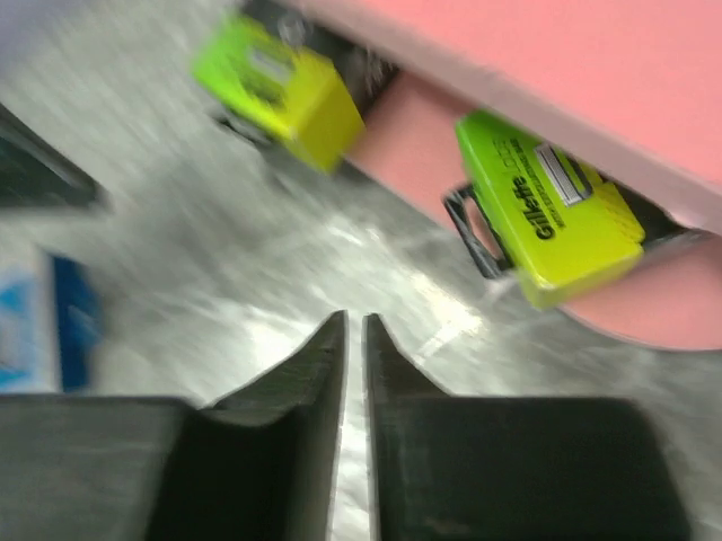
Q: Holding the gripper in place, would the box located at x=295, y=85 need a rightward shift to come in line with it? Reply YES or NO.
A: YES
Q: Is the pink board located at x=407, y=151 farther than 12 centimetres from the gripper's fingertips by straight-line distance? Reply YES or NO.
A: YES
